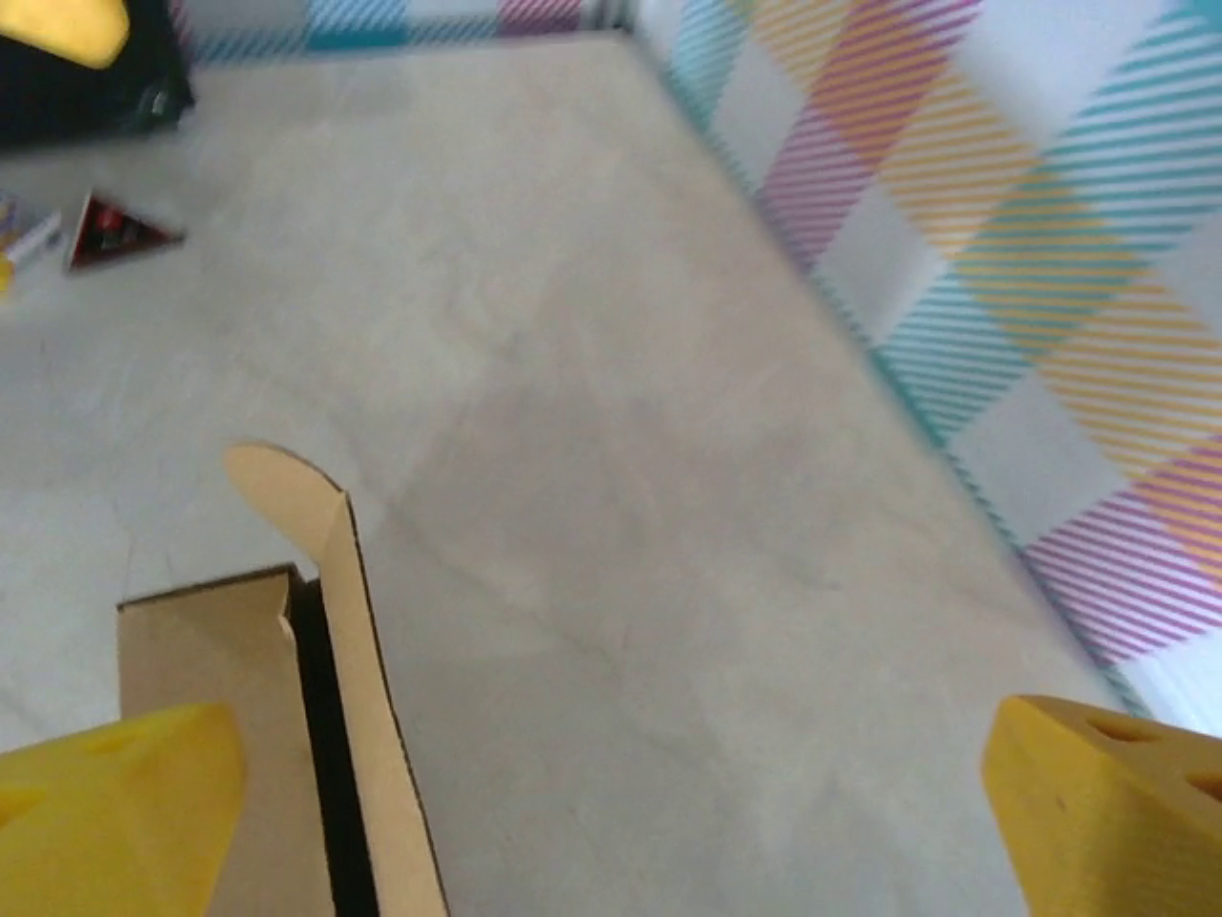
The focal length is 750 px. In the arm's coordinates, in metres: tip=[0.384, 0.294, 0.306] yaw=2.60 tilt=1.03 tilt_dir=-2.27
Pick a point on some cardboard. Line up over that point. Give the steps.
Cardboard: at (277, 644)
Where the gripper would land: (448, 870)
Offset right in the image: about -0.066 m
Offset up in the image: about 0.049 m
Image right, in the arm's axes = (cos(yaw), sin(yaw)) = (cos(2.60), sin(2.60)) = (-0.857, 0.516)
Image up, in the arm's axes = (-sin(yaw), cos(yaw)) = (-0.516, -0.857)
Move = offset right * image right + offset up * image up = -0.066 * (-0.857, 0.516) + 0.049 * (-0.516, -0.857) = (0.031, -0.076) m
Target = tip + move = (0.384, 0.294) + (0.031, -0.076) = (0.415, 0.218) m
Length of the move = sqrt(0.031^2 + (-0.076)^2) = 0.082 m
Already lined up (within 0.02 m)? 0.082 >= 0.02, so no
